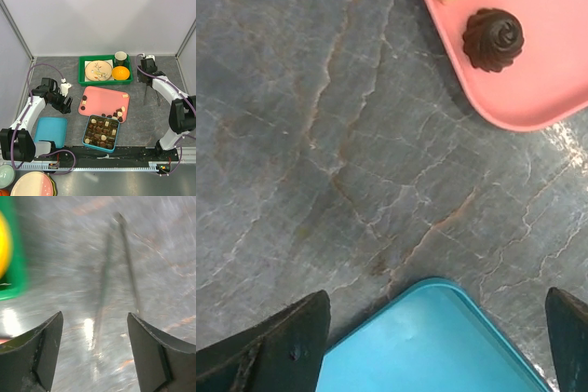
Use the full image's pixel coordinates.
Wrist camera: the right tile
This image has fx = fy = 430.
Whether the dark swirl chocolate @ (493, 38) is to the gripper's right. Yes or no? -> Yes
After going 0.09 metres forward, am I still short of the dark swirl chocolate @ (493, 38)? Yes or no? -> Yes
